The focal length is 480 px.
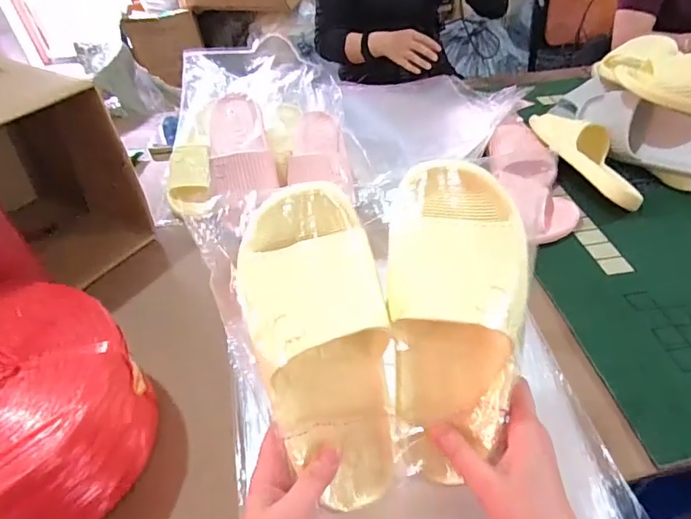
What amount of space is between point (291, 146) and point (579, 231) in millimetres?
479

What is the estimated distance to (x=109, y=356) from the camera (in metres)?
0.445

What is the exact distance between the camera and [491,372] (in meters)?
0.354

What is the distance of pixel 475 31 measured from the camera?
2.507 metres

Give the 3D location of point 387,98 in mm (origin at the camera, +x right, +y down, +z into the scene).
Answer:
(92, -351, 1035)

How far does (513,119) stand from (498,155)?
0.446 feet

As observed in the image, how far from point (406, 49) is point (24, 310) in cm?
93.5

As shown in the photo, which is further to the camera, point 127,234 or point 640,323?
point 127,234

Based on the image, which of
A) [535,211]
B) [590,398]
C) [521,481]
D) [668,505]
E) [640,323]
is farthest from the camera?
[668,505]

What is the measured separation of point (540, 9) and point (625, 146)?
1.235m

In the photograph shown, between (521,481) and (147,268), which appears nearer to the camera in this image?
(521,481)

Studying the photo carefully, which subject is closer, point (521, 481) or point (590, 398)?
point (521, 481)

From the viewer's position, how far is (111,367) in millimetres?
438

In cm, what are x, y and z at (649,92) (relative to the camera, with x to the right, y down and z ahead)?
(46.9, -25.7, 71.1)

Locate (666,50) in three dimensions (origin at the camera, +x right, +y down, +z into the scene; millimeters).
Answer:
(567, -368, 810)

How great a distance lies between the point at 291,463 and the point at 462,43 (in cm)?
264.5

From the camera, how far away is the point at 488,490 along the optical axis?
1.129ft

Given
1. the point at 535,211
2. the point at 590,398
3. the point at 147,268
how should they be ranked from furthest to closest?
the point at 147,268, the point at 535,211, the point at 590,398

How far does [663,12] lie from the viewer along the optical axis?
4.395 feet

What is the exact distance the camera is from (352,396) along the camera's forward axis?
1.215 feet

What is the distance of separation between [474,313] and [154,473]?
0.374 meters

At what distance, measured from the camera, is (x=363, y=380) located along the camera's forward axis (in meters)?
0.372

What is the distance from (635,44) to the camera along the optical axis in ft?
2.802
